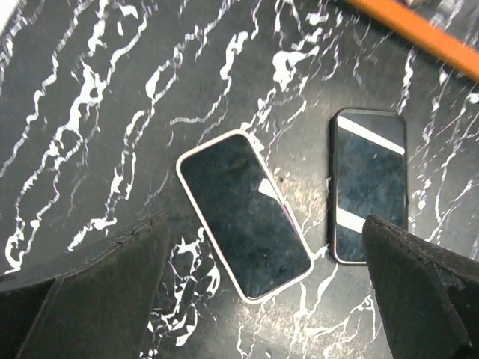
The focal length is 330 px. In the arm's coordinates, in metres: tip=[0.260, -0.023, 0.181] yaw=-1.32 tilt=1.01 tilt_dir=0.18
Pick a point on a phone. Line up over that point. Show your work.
Phone: at (243, 209)
Spot straight below the gripper: (248, 223)
Gap right in the image ~ -0.005 m
Gap up in the image ~ 0.013 m
Image right, in the arm's axes = (cos(yaw), sin(yaw)) = (cos(-1.32), sin(-1.32)) = (0.248, -0.969)
Image up, in the arm's axes = (-sin(yaw), cos(yaw)) = (0.969, 0.248)
Move = gap right * image right + gap up * image up = -0.005 * (0.248, -0.969) + 0.013 * (0.969, 0.248) = (0.011, 0.008) m
New position = tip + move = (0.260, -0.023) + (0.011, 0.008) = (0.271, -0.015) m
Distance to move = sqrt(0.011**2 + 0.008**2) = 0.014 m
Lined up to begin with (within 0.02 m)? 0.014 < 0.02, so yes
